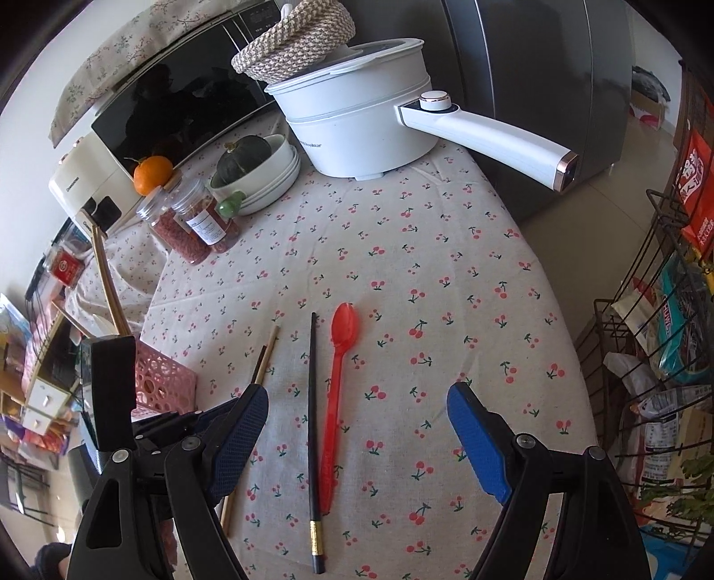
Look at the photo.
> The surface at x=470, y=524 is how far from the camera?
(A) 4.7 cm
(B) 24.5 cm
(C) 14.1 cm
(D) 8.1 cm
C
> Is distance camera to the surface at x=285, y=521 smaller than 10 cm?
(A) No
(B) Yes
A
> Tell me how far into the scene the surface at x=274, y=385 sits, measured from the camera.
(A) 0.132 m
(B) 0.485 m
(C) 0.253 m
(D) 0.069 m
C
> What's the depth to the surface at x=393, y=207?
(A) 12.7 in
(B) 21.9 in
A
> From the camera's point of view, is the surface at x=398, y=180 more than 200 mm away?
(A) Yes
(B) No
A
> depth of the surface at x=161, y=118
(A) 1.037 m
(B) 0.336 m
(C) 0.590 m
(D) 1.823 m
B
